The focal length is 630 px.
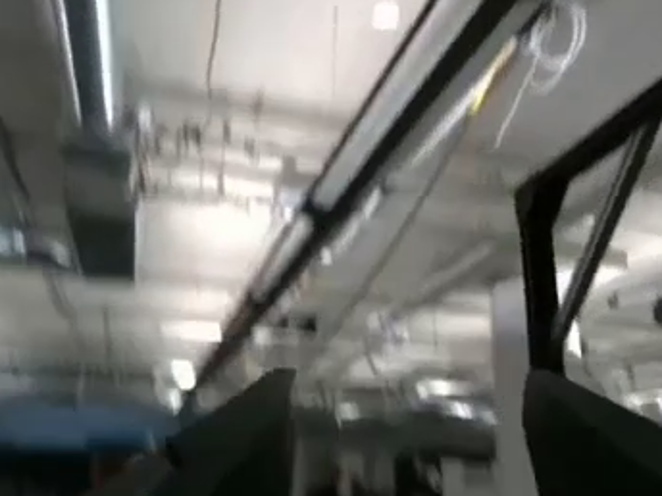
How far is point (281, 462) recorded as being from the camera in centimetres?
8.9

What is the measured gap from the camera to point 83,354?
473.5 centimetres

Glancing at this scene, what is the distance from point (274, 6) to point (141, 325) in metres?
2.86

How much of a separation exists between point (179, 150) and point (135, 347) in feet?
7.21

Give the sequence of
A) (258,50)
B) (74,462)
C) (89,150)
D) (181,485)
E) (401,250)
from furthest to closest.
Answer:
(74,462), (401,250), (89,150), (258,50), (181,485)

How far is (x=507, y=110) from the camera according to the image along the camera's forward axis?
2.72 metres

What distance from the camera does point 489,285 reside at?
153.77 inches

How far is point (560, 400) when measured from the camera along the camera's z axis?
8.8 cm

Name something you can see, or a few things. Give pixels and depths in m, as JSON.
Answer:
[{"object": "ceiling", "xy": [399, 258], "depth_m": 3.684}]

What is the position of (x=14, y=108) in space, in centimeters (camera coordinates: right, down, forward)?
(-140.7, -61.6, 285.8)

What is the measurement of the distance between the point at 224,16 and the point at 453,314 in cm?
256.9

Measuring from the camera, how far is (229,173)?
3.16 meters

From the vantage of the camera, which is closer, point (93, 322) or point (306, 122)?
point (306, 122)

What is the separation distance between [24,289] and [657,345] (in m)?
4.55

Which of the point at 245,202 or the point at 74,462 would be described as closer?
the point at 245,202

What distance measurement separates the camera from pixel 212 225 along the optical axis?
3.50 m

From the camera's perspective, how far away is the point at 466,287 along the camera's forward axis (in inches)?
155.52

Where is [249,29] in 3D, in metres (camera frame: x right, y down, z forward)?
(-0.309, -0.827, 2.437)
